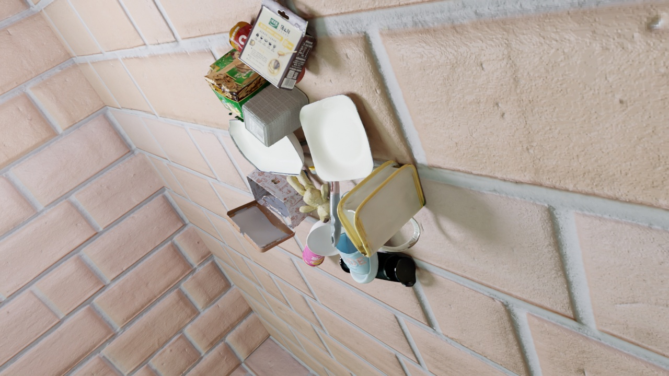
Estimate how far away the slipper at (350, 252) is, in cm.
110.3
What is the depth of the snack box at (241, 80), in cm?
103.9
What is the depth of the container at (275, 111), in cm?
101.0
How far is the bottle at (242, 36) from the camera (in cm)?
93.4
